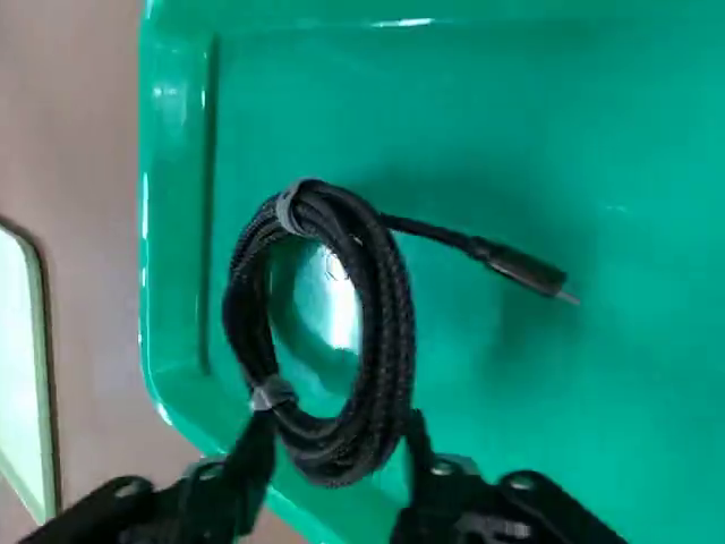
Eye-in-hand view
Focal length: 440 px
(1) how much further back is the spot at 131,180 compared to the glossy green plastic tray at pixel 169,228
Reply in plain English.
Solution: 6 cm, approximately.
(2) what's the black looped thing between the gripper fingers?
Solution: it's a cable with a connector on its end.
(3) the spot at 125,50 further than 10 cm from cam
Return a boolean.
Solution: True
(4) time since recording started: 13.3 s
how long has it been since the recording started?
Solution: 13.3 seconds
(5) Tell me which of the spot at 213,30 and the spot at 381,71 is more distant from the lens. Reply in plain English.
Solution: The spot at 213,30 is more distant.
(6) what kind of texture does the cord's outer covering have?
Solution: a braided, woven texture
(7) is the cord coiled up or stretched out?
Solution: it's coiled up into a loop, with one end sticking out.
